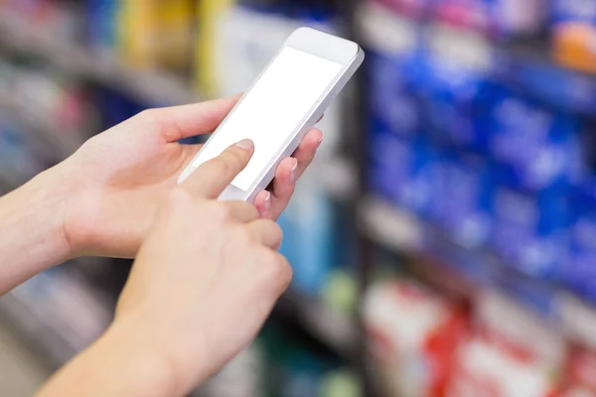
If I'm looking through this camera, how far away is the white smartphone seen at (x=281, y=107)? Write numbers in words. Seventy-four centimetres.
